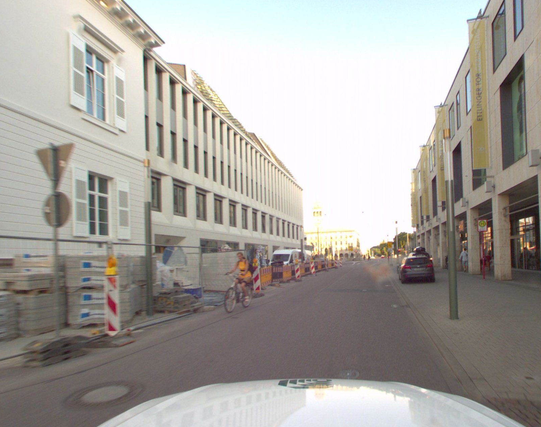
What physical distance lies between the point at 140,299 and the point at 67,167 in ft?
16.5

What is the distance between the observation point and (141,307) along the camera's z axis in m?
9.73

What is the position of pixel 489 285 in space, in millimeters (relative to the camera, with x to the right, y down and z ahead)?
(9508, 3052, 13066)

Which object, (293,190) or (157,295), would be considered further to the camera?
(293,190)

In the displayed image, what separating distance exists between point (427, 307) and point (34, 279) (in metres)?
9.76

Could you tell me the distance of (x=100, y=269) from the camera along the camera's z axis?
8.15 meters

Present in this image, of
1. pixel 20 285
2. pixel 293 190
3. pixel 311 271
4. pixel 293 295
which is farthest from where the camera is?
pixel 293 190

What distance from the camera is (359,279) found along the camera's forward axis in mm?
20977

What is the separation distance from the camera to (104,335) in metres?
6.37

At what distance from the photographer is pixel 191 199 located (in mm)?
22673

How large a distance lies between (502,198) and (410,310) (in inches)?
420

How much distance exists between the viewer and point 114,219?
609 inches

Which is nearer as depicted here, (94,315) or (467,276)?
(94,315)

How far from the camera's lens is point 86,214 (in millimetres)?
14033

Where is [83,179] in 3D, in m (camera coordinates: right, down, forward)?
(-7.48, -1.25, 14.26)

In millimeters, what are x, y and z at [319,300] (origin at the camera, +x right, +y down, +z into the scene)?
(1756, 3046, 11228)

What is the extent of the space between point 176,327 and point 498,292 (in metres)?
10.8

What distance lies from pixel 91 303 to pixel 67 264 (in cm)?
123

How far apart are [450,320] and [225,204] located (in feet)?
72.9

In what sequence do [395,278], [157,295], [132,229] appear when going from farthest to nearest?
[395,278] → [132,229] → [157,295]

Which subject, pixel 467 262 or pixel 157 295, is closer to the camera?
pixel 157 295

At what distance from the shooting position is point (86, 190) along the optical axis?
46.4ft

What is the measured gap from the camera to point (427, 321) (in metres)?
6.95
